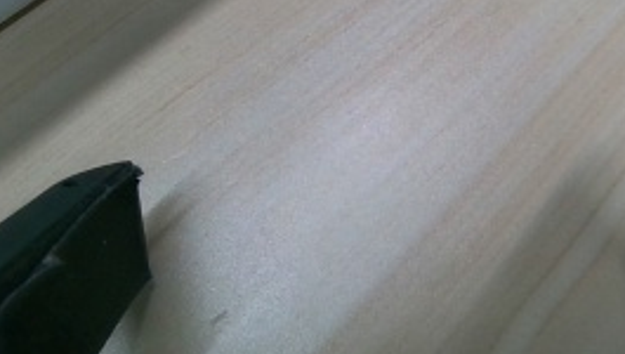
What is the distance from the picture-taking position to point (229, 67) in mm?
114

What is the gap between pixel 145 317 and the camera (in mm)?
97

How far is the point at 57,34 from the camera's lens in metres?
0.118

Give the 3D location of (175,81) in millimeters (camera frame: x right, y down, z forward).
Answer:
(-30, -21, 113)

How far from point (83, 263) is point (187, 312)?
0.101 feet

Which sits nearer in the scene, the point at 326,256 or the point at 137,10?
the point at 326,256

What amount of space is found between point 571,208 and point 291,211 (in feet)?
0.184

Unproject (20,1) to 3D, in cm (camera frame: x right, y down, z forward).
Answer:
(-6.4, -3.9, 11.4)

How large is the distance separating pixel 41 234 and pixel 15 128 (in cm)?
5.7

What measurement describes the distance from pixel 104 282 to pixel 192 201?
3.1 cm

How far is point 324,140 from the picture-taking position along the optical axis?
107 millimetres

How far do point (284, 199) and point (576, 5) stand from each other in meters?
0.082

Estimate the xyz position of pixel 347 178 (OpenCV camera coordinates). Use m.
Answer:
(0.007, 0.000, 0.104)

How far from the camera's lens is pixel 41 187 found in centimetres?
10.6

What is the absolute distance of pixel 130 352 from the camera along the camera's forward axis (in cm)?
9.5

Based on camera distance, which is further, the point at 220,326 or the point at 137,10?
the point at 137,10

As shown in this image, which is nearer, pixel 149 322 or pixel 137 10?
pixel 149 322

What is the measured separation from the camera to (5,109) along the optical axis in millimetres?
112

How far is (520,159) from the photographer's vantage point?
10.4 cm

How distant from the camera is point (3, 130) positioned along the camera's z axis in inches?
4.36
